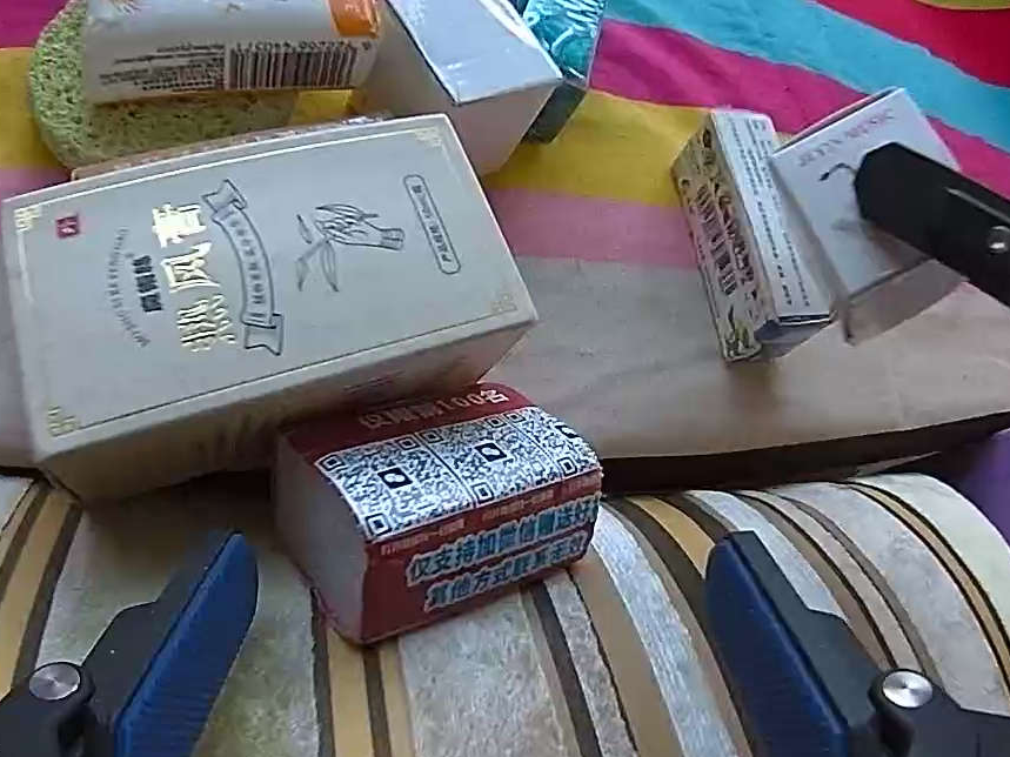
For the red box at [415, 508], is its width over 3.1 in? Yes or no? no
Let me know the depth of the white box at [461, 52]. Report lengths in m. 0.167 m
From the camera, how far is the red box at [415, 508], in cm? 12.2 cm
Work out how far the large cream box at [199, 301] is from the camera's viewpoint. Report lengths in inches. 4.6 in
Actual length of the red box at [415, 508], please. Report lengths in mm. 65 mm
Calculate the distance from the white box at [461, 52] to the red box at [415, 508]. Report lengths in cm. 10.9 cm
